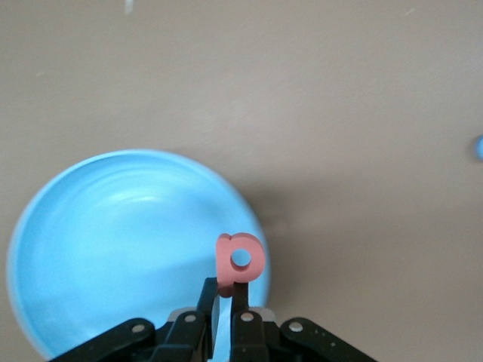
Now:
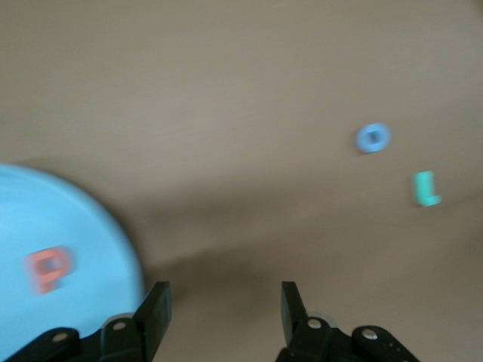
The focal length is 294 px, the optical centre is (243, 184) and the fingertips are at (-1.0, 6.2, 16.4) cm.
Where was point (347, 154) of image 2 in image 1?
[465, 160]
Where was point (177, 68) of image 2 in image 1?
[303, 70]
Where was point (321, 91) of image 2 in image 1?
[443, 97]
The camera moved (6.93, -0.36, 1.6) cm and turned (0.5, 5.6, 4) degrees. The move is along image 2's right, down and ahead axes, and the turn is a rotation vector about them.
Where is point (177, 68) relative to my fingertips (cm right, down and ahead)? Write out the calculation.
In image 1: (303, 70)
Lens distortion: small
With the camera's turn undone = (303, 70) rotated by (-0.5, -5.6, -4) degrees = (266, 72)
Shift in x = 266 - 177 = 89 px
Pixels from centre = 266 - 243 = 23 px
Depth = (focal length × move right - pixels from centre × move ahead) / shift = (294 × 6.93 - 23 × 1.6) / 89 = (2037.42 - 36.8) / 89 = 2000.62 / 89 = 22.5 cm
Right of the camera = (x - centre x) × depth / focal length = (177 - 243) × 22.5 / 294 = -5.1 cm
Down from the camera = (y - centre y) × depth / focal length = (68 - 184) × 22.5 / 294 = -8.9 cm
From the fingertips = (right, down, depth) - fingertips = (-5.1, -8.9, 22.5) - (-1.0, 6.2, 16.4) = (-4.1, -15.1, 6.1) cm
Between the fingers? no
